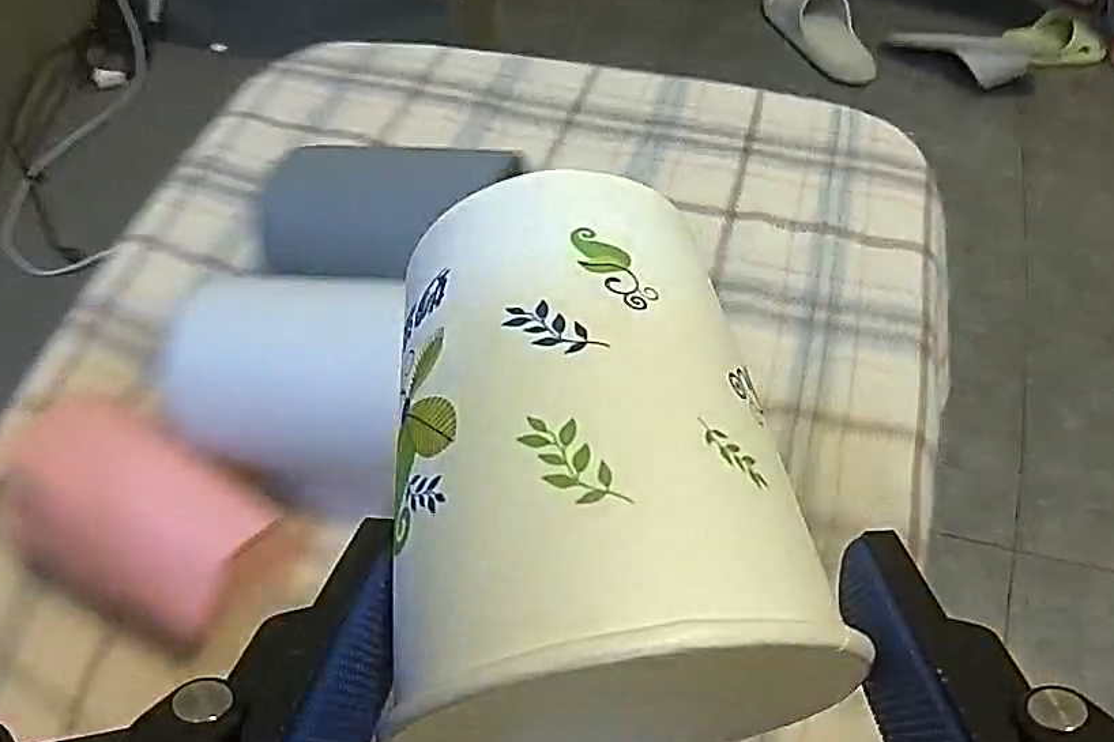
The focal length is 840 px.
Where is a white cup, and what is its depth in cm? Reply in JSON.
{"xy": [613, 583], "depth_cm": 8.1}
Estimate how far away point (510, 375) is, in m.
0.103
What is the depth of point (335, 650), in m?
0.081
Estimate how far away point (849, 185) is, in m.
0.395
